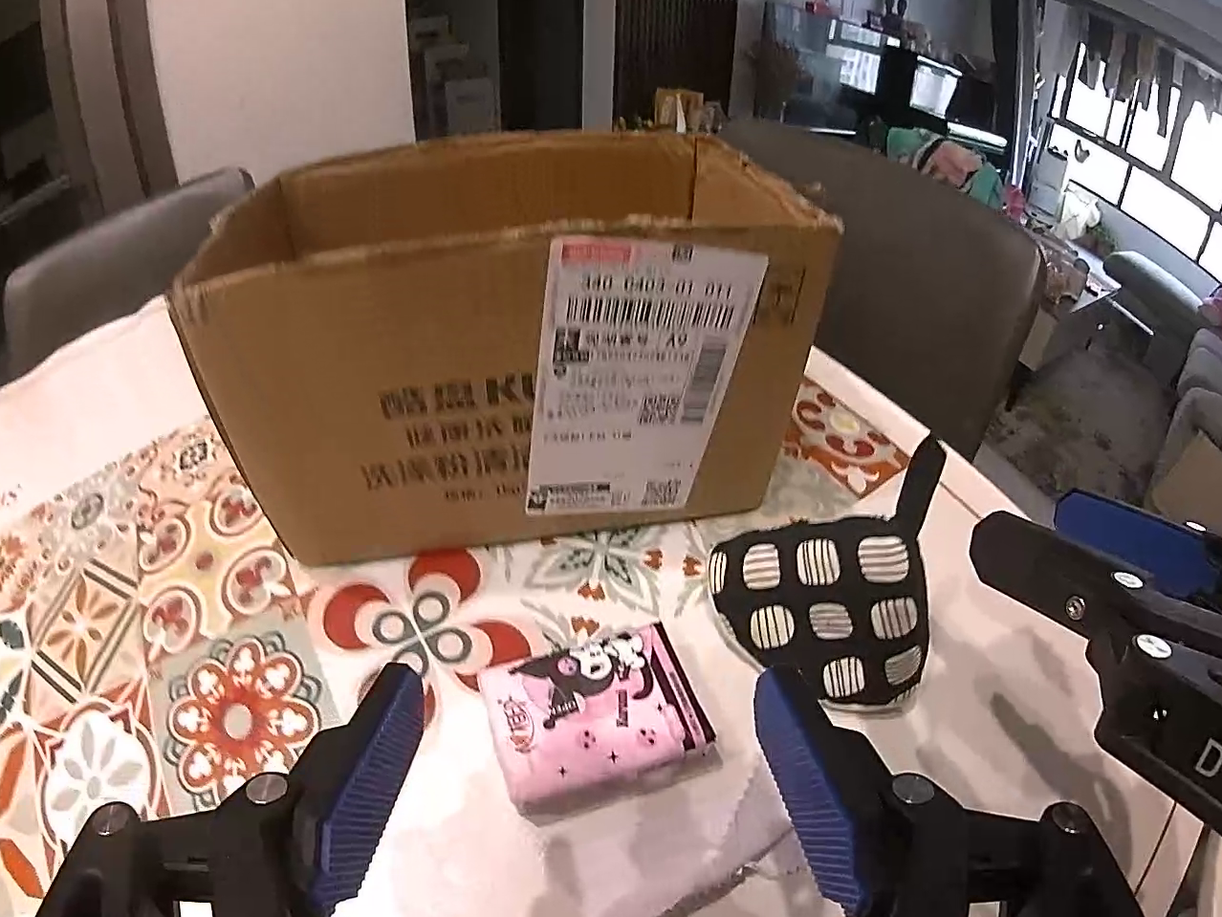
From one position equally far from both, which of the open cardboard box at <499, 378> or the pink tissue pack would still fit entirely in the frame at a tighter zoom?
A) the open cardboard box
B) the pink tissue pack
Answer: B
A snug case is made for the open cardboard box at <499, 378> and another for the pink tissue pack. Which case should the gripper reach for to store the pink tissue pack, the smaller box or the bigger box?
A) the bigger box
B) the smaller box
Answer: B
